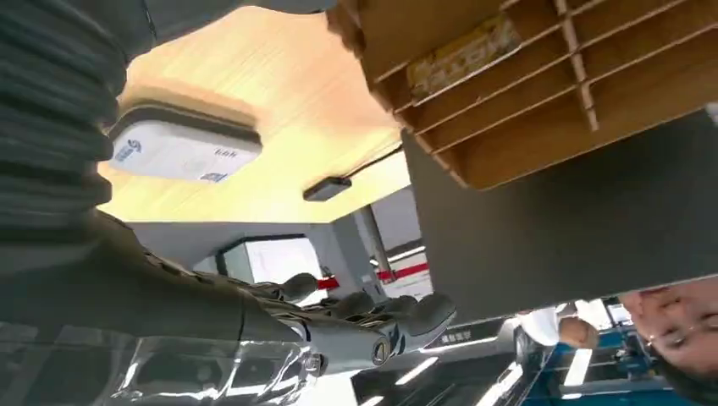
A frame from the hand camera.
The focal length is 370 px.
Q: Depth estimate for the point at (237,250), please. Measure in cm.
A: 377 cm.
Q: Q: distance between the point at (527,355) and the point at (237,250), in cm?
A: 381 cm.
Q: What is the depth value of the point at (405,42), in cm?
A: 20 cm.
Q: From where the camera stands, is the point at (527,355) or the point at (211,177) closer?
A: The point at (211,177).
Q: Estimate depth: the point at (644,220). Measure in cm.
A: 28 cm.
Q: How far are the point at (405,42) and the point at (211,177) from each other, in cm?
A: 27 cm.
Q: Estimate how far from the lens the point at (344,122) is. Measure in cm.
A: 42 cm.
